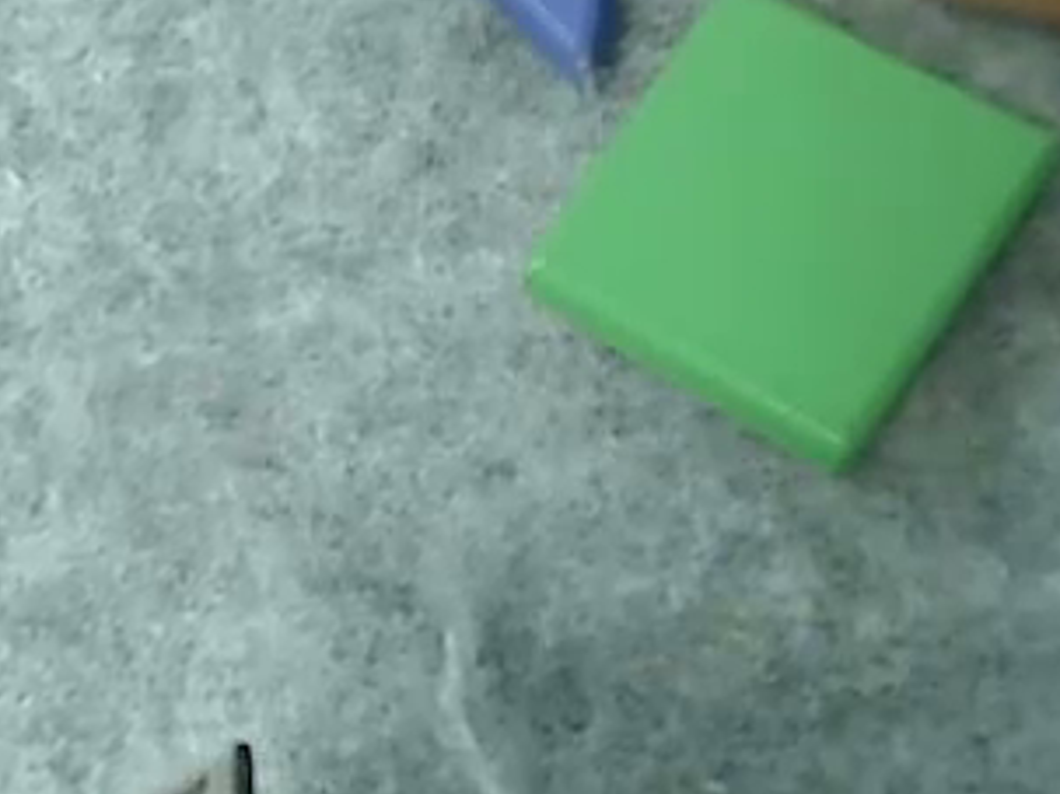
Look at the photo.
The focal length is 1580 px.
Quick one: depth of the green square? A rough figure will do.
6 inches
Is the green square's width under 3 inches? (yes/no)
yes
